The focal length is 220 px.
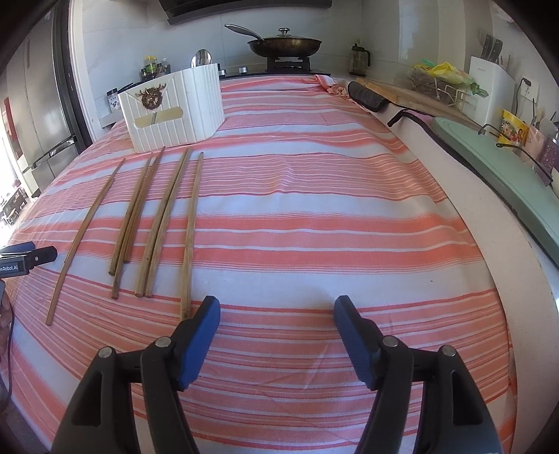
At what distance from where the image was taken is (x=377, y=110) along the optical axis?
1.018 feet

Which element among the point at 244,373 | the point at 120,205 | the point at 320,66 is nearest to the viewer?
the point at 244,373

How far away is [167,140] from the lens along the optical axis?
0.294m

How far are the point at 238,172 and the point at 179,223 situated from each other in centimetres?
8.9

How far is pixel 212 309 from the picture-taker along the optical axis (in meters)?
0.102

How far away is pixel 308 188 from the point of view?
0.654 feet

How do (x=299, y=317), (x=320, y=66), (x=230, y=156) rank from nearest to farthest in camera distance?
(x=299, y=317) < (x=230, y=156) < (x=320, y=66)

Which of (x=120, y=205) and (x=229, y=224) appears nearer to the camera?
(x=229, y=224)

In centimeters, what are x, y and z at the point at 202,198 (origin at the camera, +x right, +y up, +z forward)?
(-7.2, 4.2, 19.8)

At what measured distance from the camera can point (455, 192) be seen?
6.02 inches

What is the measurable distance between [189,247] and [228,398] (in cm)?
11.0

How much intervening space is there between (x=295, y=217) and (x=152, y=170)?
0.695 ft

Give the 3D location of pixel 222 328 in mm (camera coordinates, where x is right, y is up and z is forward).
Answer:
(-31, -50, 115)

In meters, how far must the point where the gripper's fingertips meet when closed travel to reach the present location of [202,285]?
0.051

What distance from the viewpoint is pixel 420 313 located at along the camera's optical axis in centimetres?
10.8

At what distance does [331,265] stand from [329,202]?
6.6cm

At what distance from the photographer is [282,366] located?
3.90 inches

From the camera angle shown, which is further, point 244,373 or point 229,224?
point 229,224

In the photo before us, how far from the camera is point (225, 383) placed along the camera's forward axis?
0.092 meters

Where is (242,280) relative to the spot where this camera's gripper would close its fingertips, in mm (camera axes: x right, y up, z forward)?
(-23, 11, 7)

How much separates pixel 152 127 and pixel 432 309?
1.362ft

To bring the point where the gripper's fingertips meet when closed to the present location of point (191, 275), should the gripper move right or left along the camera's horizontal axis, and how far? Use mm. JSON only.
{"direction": "left", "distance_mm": 60}

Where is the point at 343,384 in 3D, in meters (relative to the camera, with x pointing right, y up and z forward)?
(0.035, -0.074, 0.089)

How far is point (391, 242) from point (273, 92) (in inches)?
24.57

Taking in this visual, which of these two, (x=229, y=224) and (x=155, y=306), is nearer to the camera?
(x=155, y=306)

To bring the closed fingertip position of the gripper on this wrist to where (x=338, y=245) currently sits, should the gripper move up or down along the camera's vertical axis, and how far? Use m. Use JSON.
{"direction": "up", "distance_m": 0.033}

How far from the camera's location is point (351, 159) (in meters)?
0.235
